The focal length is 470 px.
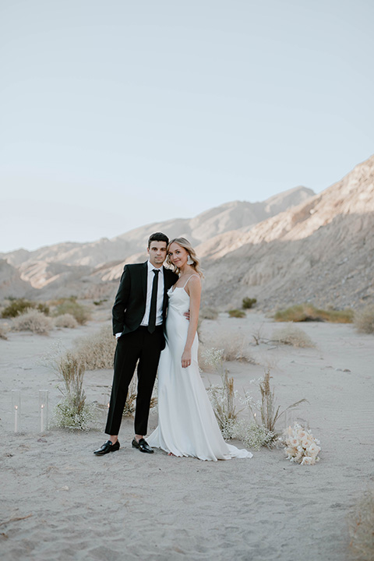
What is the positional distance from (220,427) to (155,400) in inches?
45.3

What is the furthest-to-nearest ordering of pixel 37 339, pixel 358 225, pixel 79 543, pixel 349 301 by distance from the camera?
pixel 358 225, pixel 349 301, pixel 37 339, pixel 79 543

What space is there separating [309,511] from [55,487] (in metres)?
1.94

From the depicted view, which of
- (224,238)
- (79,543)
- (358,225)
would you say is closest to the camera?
(79,543)

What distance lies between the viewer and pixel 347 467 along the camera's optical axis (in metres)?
4.33

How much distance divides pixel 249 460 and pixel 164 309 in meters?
1.68

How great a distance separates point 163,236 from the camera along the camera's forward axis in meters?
4.81

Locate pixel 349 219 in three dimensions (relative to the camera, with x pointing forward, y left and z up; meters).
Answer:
(34.28, -11.81, 4.45)

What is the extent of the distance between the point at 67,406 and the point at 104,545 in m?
2.76

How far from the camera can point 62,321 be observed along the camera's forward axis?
17625mm

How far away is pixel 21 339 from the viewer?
13320mm

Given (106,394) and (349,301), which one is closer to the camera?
(106,394)

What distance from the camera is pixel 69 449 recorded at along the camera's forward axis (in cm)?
466

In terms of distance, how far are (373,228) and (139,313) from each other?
30.6 metres

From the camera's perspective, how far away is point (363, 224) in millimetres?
32781

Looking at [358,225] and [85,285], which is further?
[85,285]

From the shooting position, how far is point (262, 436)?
16.3 ft

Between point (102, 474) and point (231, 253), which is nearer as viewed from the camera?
point (102, 474)

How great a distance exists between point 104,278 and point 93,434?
5533 centimetres

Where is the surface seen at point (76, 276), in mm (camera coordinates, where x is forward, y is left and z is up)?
(61969, 14492, 563)

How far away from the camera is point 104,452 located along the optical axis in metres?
4.49

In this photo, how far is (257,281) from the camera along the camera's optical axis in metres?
36.9

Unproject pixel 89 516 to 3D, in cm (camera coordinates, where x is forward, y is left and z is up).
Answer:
(324, 67, -162)
